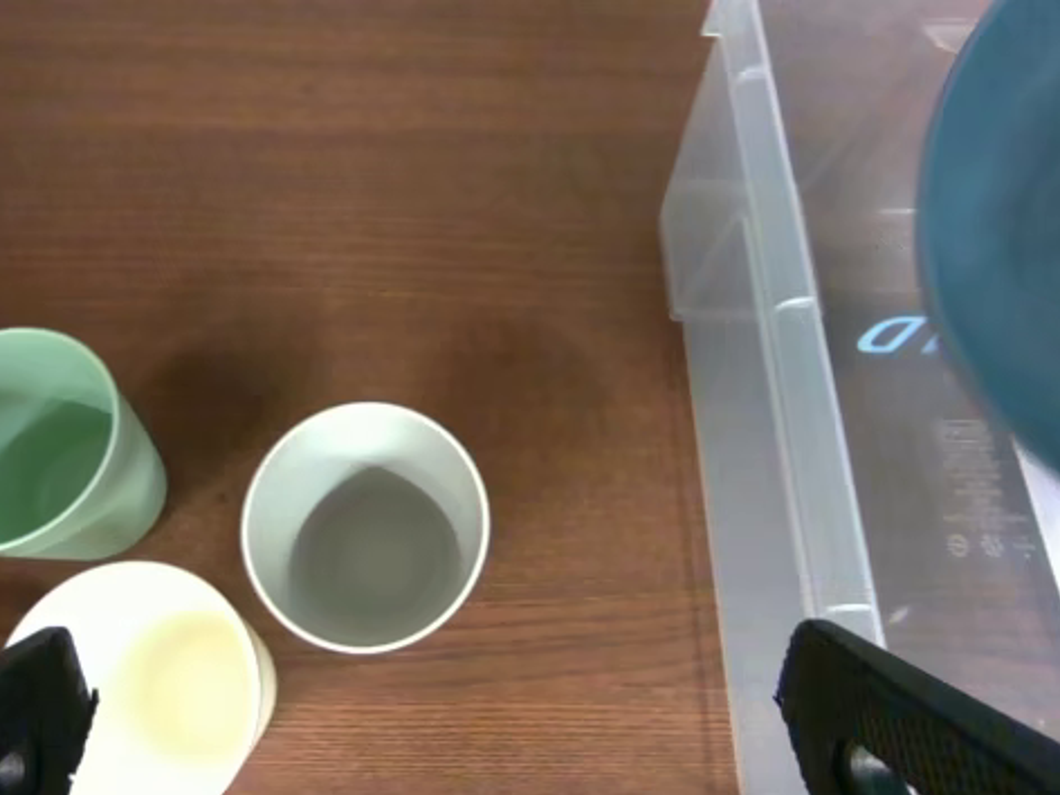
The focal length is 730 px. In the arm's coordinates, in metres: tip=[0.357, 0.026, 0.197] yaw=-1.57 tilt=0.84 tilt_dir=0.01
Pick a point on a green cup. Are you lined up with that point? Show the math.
Green cup: at (19, 472)
Where the gripper would land if it went straight down: (436, 686)
Offset right in the picture: about -0.173 m
Offset up in the picture: about 0.079 m
Picture right, in the arm's axes = (cos(yaw), sin(yaw)) = (cos(-1.57), sin(-1.57)) = (0.001, -1.000)
Picture up, in the arm's axes = (-sin(yaw), cos(yaw)) = (1.000, 0.001)
Move = offset right * picture right + offset up * picture up = -0.173 * (0.001, -1.000) + 0.079 * (1.000, 0.001) = (0.079, 0.173) m
New position = tip + move = (0.357, 0.026) + (0.079, 0.173) = (0.436, 0.199) m
Distance to move = sqrt(0.079^2 + 0.173^2) = 0.190 m
Lined up (within 0.02 m)? 0.190 >= 0.02, so no
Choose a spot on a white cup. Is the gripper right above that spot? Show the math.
White cup: at (367, 508)
Where the gripper would land if it went straight down: (436, 686)
Offset right in the picture: about -0.030 m
Offset up in the picture: about 0.069 m
Picture right, in the arm's axes = (cos(yaw), sin(yaw)) = (cos(-1.57), sin(-1.57)) = (0.001, -1.000)
Picture up, in the arm's axes = (-sin(yaw), cos(yaw)) = (1.000, 0.001)
Move = offset right * picture right + offset up * picture up = -0.030 * (0.001, -1.000) + 0.069 * (1.000, 0.001) = (0.069, 0.030) m
New position = tip + move = (0.357, 0.026) + (0.069, 0.030) = (0.426, 0.056) m
Distance to move = sqrt(0.069^2 + 0.030^2) = 0.075 m
Lined up (within 0.02 m)? 0.075 >= 0.02, so no
